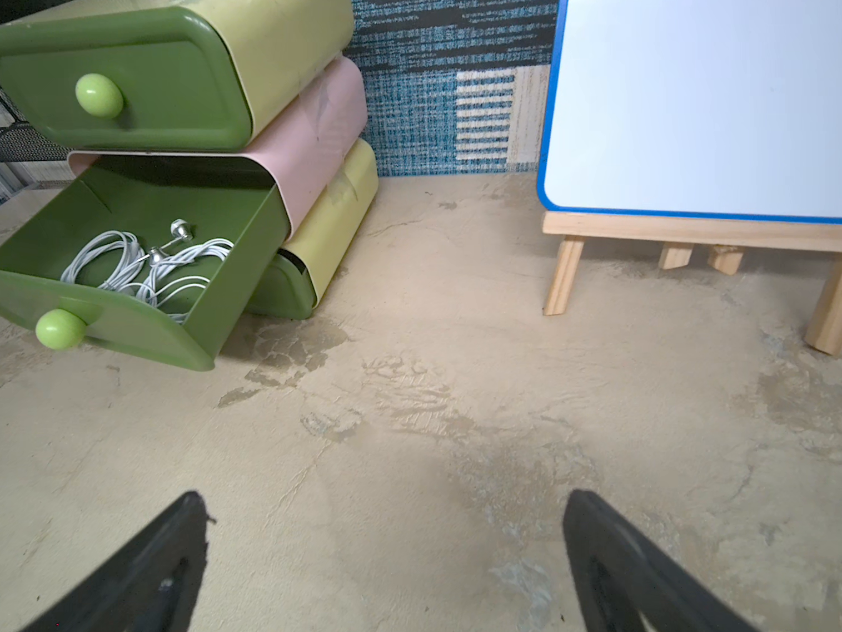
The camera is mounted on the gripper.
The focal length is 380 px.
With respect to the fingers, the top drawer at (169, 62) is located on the left.
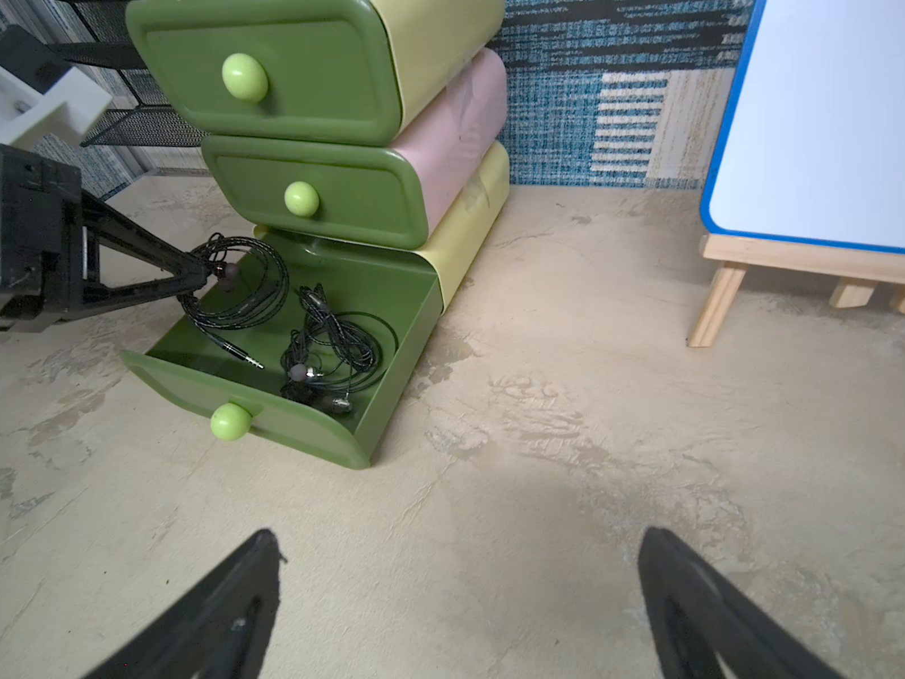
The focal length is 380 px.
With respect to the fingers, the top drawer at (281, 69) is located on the left.
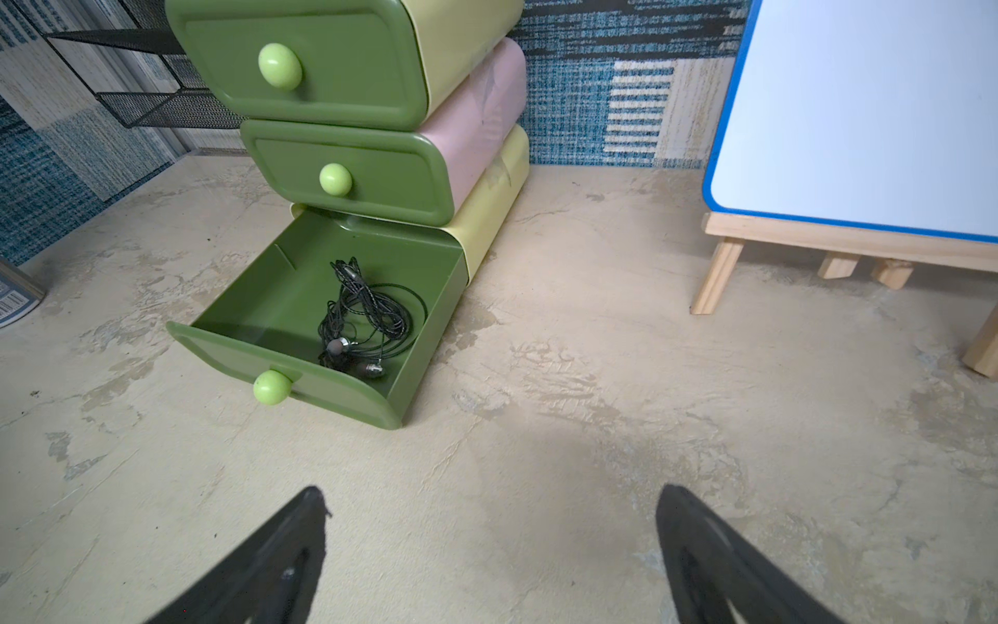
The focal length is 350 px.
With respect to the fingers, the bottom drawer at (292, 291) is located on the left.
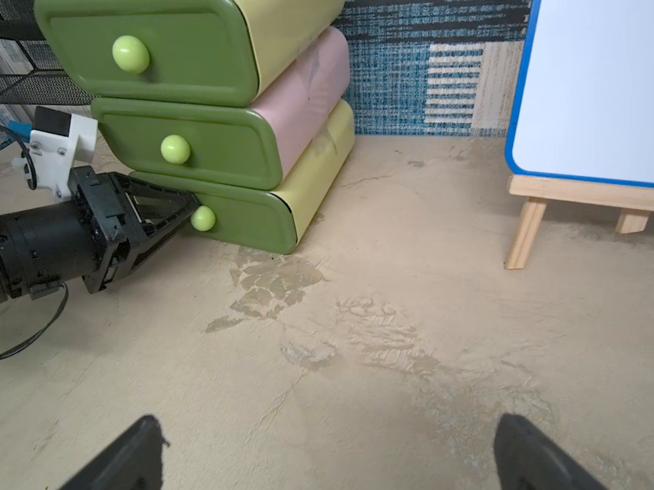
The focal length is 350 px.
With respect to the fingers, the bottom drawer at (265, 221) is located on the left.
